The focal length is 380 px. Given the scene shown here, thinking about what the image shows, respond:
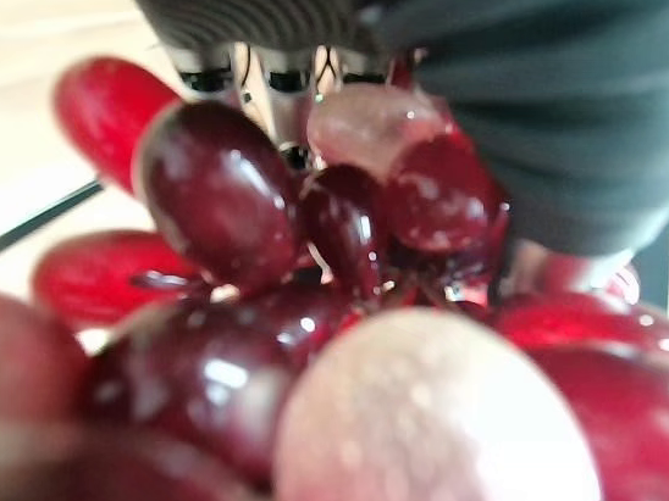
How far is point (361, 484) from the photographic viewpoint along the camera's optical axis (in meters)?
0.062

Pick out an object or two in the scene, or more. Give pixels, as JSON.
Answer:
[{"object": "grapes", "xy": [324, 377]}]

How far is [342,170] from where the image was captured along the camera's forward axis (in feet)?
0.342

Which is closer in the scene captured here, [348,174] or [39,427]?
[39,427]

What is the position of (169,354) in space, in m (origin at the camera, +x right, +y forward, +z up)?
(-0.030, 0.069, -0.019)

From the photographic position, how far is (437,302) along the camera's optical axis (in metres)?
0.098

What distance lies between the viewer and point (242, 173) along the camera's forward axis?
91 millimetres

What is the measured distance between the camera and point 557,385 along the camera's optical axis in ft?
0.243

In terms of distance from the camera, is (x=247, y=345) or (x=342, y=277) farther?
(x=342, y=277)

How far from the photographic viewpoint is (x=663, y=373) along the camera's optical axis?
7.1 cm

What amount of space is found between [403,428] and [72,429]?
0.053 m

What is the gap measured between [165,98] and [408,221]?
0.080 metres

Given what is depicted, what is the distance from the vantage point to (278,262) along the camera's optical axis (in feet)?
0.327

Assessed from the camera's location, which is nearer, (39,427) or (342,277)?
(39,427)

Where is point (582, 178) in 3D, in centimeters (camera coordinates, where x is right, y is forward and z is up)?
(4.1, 6.3, 1.2)

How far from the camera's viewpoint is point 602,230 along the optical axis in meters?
0.071

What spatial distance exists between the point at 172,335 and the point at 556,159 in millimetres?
74

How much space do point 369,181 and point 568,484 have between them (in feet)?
0.261
